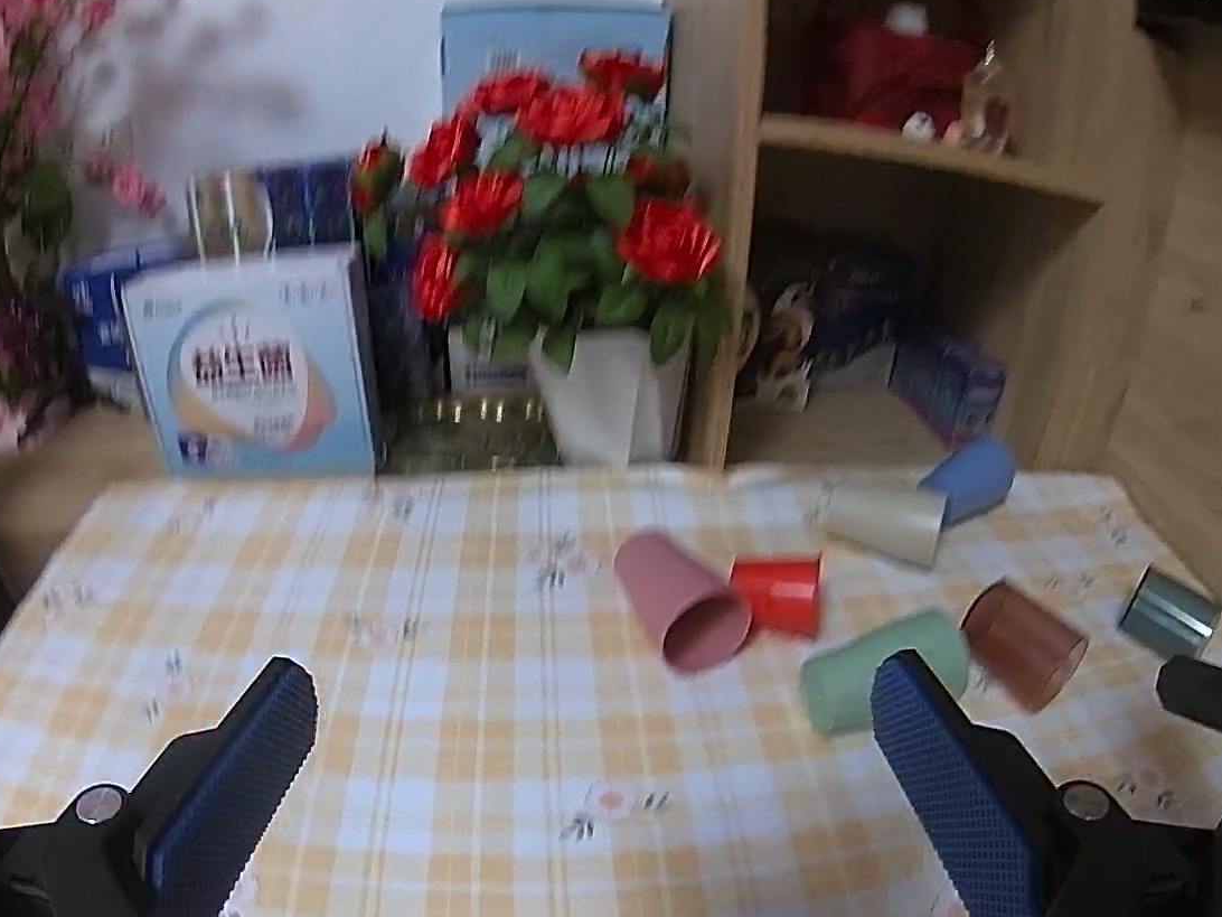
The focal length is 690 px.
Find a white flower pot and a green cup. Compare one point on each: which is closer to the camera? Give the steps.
White flower pot: at (616, 406), depth ≈ 63.9 cm
Green cup: at (833, 679), depth ≈ 40.0 cm
Depths: 40.0 < 63.9
Closer: green cup
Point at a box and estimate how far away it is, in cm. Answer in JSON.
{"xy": [255, 356], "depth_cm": 66.1}
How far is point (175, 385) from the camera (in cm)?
66.4
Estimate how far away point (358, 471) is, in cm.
74.5
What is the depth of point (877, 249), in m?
0.879
